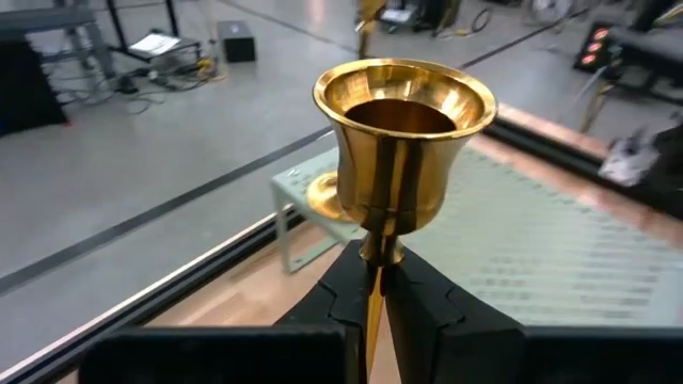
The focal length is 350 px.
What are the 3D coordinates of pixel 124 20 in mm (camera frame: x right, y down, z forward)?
(-2084, -1661, 3235)

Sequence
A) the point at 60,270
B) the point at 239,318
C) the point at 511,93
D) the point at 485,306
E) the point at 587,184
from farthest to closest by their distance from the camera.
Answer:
the point at 511,93
the point at 60,270
the point at 587,184
the point at 239,318
the point at 485,306

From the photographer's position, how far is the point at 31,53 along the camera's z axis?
184.8cm

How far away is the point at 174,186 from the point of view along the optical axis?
5.714 ft

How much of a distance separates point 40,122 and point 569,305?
2.683 meters

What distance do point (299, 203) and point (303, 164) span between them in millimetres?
57

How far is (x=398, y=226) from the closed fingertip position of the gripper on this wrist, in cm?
3.1

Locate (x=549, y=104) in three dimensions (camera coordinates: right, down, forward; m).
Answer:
(1.629, -0.735, 2.731)

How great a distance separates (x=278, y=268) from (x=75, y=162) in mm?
1957

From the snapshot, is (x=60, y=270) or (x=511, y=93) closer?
(x=60, y=270)

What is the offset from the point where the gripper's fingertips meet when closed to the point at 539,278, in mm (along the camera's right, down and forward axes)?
(149, 49, 171)

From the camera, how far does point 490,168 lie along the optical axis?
0.394 metres

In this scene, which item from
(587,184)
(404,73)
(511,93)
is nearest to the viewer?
(404,73)

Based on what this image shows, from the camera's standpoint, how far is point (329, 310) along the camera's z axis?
0.209 feet

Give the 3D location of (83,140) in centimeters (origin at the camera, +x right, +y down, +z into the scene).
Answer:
(-149.7, -32.2, 196.3)

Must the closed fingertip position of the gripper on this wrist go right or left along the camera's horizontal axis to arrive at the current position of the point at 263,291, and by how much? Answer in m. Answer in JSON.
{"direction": "left", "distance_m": 0.104}

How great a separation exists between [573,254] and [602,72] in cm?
98.5

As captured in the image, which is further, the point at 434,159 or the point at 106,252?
the point at 106,252

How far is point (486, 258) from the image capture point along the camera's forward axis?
29.3cm

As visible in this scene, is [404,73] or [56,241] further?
[56,241]

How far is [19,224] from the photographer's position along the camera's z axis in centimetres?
148.2

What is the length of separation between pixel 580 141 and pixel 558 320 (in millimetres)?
573

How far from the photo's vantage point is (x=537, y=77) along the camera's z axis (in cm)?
311.5

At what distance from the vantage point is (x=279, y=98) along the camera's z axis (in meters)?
2.495

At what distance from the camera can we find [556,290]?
273mm

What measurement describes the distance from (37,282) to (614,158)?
5.929 feet

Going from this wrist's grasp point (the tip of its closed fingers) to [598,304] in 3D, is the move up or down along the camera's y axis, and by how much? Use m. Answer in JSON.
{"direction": "down", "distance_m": 0.065}
